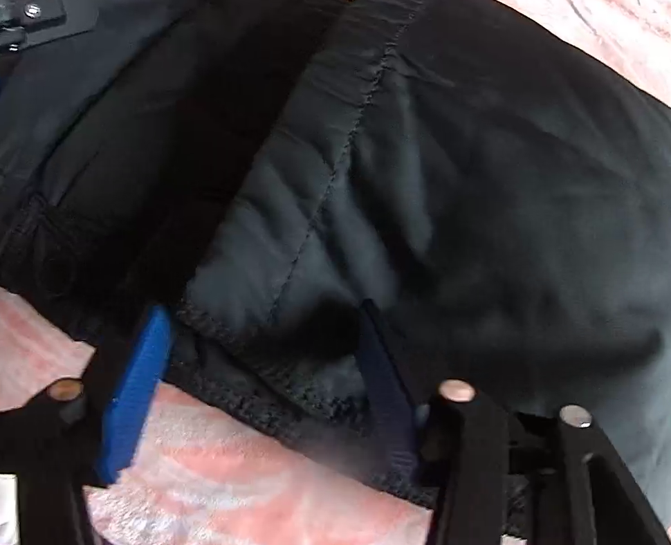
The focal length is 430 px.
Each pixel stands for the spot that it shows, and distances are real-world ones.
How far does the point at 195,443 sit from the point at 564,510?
135 mm

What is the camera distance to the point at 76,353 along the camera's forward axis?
0.522 ft

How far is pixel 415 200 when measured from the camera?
5.41 inches

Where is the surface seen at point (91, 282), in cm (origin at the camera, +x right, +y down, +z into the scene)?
(-9.3, 0.6, 14.6)

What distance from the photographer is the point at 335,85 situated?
0.136 metres

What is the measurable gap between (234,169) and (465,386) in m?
0.120

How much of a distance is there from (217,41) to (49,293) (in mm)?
147

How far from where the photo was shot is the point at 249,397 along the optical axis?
0.135m

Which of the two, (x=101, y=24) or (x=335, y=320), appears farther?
(x=101, y=24)

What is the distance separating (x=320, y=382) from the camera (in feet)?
0.423

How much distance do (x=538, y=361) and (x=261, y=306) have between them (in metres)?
0.094

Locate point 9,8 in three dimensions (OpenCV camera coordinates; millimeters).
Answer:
(-83, -67, 69)

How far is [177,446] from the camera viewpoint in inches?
5.94

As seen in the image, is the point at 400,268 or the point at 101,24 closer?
the point at 400,268

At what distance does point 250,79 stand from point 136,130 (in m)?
0.058

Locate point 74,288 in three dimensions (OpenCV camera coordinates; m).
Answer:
(-0.101, 0.009, 0.144)

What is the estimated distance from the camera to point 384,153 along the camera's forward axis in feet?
0.446

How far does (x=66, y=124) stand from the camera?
0.161m

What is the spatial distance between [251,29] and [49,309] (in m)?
0.168

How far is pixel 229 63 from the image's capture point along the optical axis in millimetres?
181

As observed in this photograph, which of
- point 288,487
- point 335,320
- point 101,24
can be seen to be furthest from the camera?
point 101,24

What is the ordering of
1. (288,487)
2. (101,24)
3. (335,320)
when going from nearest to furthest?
(335,320), (288,487), (101,24)

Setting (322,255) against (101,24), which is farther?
(101,24)
